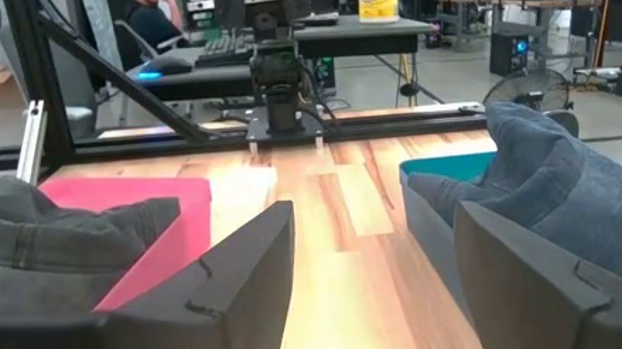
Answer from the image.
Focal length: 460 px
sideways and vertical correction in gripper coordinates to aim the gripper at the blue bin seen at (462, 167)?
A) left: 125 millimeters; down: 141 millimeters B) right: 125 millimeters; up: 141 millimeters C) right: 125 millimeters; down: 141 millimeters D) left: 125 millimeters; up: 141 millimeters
C) right: 125 millimeters; down: 141 millimeters

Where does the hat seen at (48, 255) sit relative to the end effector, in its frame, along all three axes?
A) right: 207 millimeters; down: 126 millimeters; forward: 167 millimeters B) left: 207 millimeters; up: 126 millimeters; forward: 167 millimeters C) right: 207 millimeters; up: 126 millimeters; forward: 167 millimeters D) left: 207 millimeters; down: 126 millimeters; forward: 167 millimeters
D) left: 207 millimeters; down: 126 millimeters; forward: 167 millimeters

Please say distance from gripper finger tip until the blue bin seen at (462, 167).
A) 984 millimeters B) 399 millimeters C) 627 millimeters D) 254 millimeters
B) 399 millimeters

